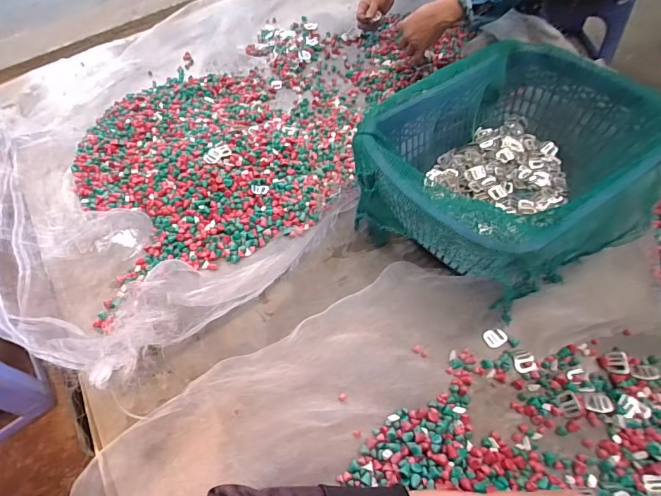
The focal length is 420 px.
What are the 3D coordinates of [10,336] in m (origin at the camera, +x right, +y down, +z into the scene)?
(-0.469, 0.129, 0.573)

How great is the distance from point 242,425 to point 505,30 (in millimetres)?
1022

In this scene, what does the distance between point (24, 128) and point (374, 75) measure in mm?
888

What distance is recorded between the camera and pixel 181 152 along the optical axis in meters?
0.88

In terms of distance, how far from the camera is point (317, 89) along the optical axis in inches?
41.78

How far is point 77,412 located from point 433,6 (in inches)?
38.33

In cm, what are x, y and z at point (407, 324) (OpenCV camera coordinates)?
(12.3, 12.4, 68.7)

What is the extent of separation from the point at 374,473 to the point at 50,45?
1.83m

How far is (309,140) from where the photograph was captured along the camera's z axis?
3.060ft

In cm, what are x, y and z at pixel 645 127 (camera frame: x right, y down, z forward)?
(51.3, -19.8, 72.6)

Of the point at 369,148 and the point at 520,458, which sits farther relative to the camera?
the point at 369,148

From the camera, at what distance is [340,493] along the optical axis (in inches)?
13.41

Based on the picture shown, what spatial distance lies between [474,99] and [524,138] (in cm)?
16.5

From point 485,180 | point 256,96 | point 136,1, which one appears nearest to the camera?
point 485,180

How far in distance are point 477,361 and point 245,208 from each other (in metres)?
0.49

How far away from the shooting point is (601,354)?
666mm

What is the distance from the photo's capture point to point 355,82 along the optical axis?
1.07 metres

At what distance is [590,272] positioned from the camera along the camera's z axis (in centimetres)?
68.2

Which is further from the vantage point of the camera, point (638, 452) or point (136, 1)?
point (136, 1)

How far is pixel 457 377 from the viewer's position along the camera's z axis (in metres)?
0.64

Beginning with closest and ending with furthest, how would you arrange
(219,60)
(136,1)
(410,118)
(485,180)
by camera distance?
(410,118)
(485,180)
(219,60)
(136,1)

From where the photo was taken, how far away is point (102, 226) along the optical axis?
76.2cm

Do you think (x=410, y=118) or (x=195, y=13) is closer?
(x=410, y=118)
